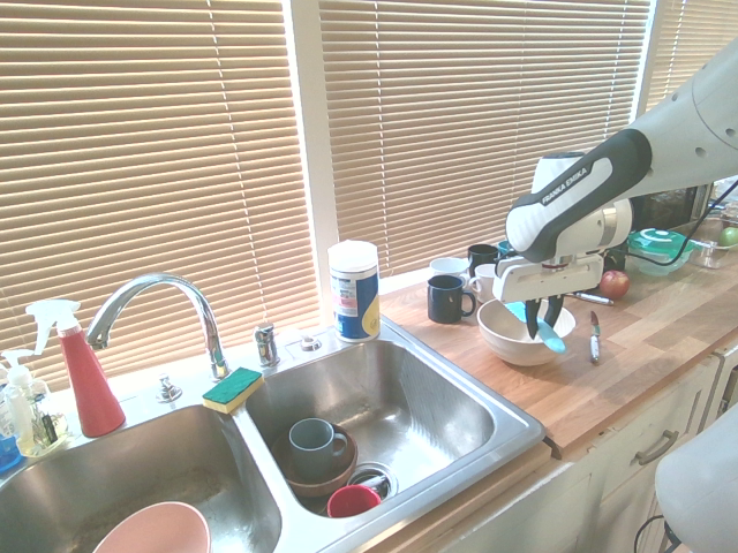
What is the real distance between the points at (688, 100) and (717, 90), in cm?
3.0
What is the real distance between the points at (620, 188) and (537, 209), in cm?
12.3
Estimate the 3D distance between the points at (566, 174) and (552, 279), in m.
0.293
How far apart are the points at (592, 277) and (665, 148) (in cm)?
39.9
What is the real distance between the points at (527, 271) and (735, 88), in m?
0.426
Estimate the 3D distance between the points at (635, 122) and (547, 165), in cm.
21.9
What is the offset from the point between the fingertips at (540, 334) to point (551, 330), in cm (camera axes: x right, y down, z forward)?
1.6, -1.1, -1.5
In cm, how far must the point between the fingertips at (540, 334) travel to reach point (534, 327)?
3.7
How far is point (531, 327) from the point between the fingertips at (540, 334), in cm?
3.8
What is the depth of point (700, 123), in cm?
42.6
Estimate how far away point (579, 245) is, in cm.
64.0
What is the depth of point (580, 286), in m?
0.824
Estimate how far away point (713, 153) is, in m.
0.433
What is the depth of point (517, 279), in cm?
79.4
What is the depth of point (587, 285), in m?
0.826
